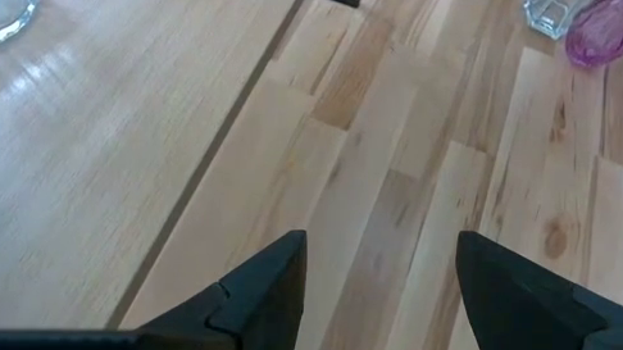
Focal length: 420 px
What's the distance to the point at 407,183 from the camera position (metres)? I'd say 0.350 metres.
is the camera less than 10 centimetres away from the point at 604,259 no
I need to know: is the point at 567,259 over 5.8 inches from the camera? yes
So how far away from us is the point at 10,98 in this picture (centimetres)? 20.4 centimetres.
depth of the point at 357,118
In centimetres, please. The depth is 37.6 centimetres.
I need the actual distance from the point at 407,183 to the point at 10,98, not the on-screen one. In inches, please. The distance is about 10.5 inches.
